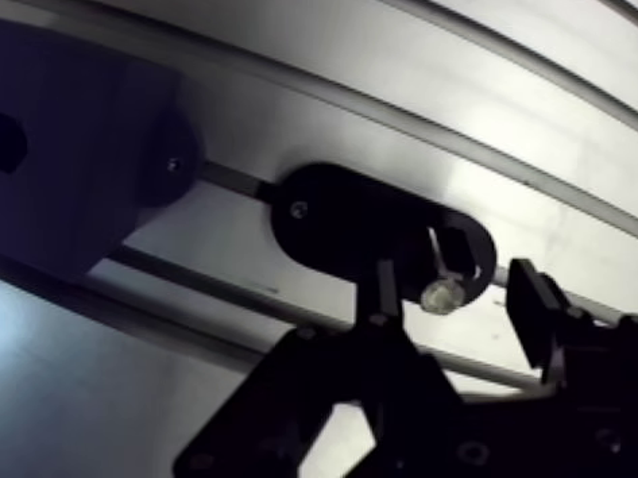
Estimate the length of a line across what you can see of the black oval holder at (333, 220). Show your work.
Actual size: about 10.4 cm
Opposite edges: (273, 198), (493, 275)
Apparent size = sqrt((493 - 273)^2 + (275 - 198)^2) = 233 px
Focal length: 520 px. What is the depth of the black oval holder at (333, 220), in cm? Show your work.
Distance from the camera = focal length * actual size / apparent size = 520 * 10.4 / 233 = 23.2 cm
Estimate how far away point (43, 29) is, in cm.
18.7
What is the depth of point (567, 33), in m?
0.218
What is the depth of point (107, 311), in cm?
22.3
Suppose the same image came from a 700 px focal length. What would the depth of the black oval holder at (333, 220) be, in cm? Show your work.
Distance from the camera = focal length * actual size / apparent size = 700 * 10.4 / 233 = 31.2 cm
